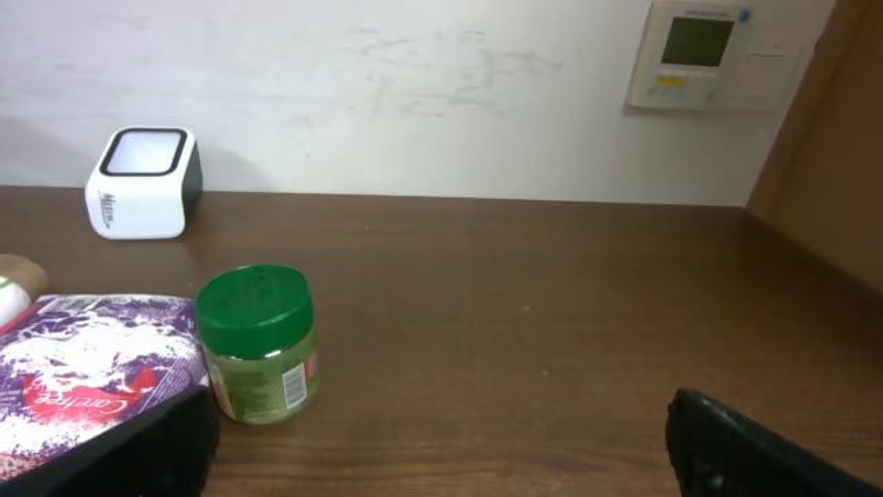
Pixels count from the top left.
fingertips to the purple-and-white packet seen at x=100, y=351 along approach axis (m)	0.129
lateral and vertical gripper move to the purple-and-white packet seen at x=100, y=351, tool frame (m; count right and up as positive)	-0.191, -0.086
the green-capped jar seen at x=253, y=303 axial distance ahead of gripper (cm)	15.3
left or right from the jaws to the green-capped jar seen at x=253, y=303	left
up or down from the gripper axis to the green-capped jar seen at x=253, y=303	down
